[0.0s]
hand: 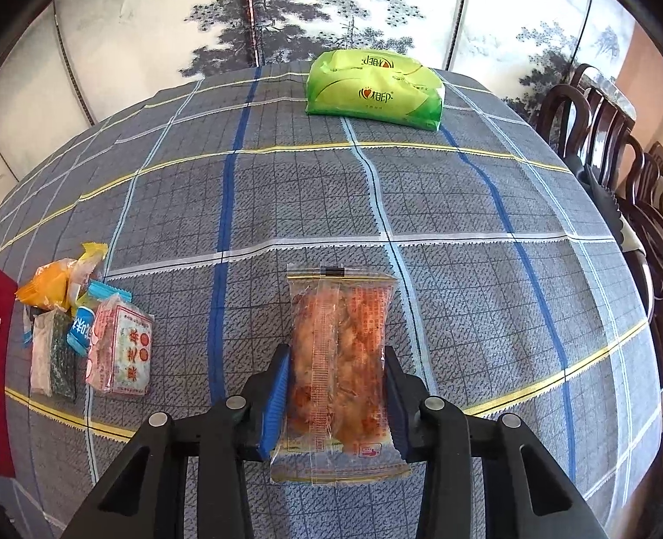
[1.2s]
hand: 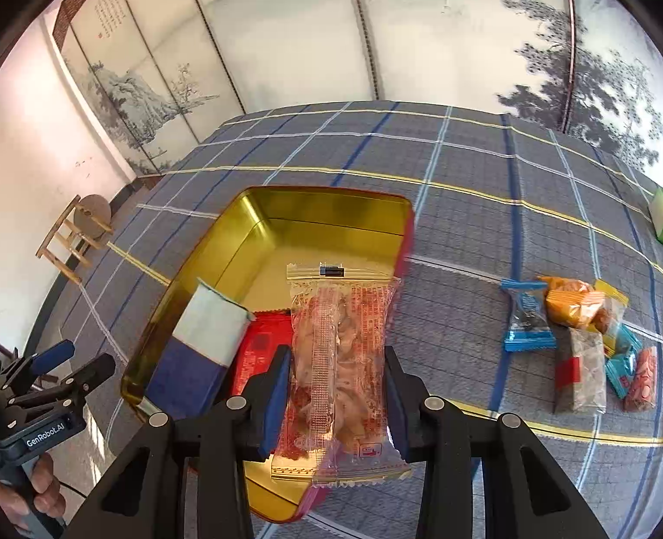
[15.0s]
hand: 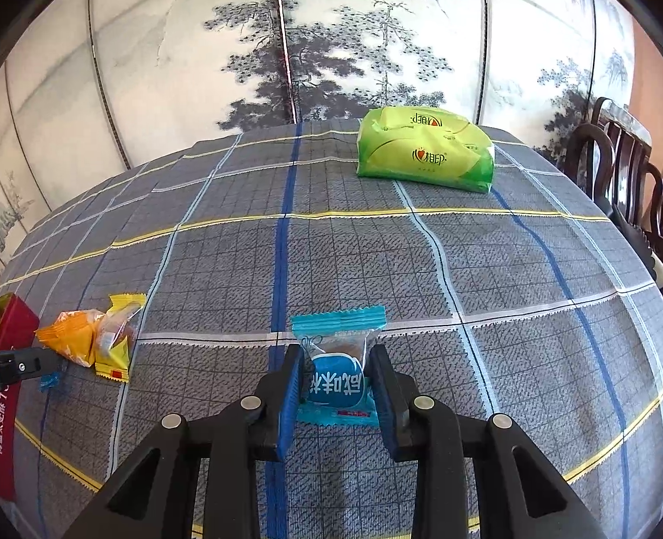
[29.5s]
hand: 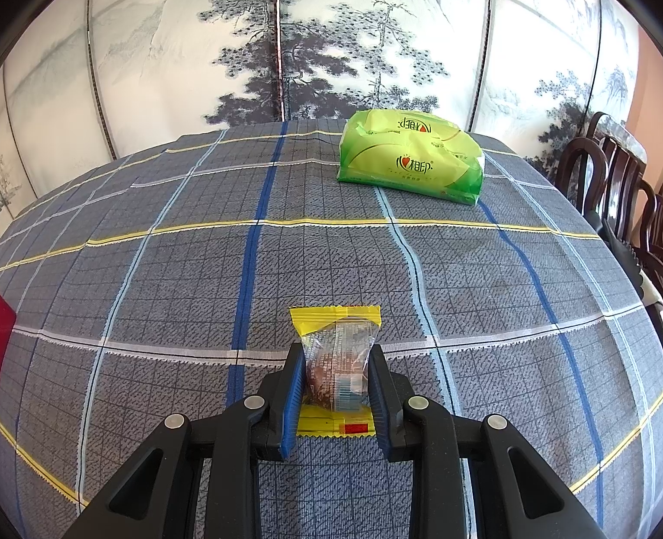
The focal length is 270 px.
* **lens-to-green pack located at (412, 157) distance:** 20.6 cm
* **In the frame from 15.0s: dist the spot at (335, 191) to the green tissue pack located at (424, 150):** 9.0 cm
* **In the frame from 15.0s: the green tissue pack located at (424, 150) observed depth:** 21.3 cm
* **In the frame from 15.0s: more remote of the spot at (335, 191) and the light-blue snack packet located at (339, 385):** the spot at (335, 191)
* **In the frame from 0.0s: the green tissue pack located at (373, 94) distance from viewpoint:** 20.7 cm
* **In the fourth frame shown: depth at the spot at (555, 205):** 25.3 cm
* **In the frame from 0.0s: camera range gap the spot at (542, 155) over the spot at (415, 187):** 5.8 cm
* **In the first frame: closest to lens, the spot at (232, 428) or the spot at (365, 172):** the spot at (232, 428)
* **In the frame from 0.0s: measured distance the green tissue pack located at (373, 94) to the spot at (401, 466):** 27.6 cm
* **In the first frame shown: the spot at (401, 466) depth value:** 9.1 cm
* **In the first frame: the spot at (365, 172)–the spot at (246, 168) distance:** 9.4 cm
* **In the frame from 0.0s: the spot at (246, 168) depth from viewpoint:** 19.5 cm
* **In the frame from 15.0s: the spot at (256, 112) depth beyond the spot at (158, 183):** 19.8 cm
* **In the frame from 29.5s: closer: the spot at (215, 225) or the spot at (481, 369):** the spot at (481, 369)
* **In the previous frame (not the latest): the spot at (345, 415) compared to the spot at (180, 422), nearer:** the spot at (180, 422)
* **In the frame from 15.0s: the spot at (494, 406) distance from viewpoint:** 10.1 cm
